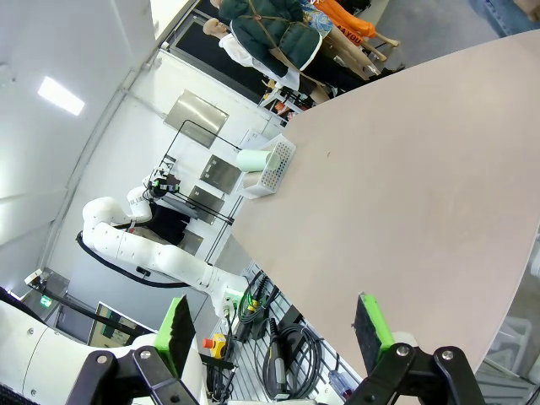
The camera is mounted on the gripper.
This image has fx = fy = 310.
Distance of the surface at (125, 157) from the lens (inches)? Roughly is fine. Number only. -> 161
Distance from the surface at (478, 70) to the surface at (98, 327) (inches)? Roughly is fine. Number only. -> 59
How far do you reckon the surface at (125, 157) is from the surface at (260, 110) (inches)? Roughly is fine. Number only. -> 85
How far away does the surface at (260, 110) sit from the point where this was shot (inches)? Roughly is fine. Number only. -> 179
